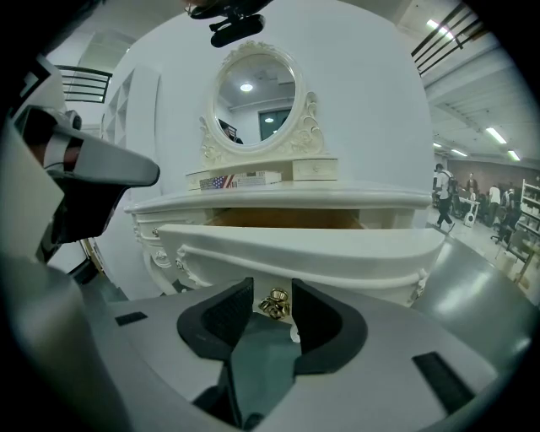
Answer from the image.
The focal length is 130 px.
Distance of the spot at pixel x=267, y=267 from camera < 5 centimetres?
No
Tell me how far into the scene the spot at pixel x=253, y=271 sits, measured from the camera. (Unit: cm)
11.3
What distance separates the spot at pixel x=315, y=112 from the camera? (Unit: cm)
45.9
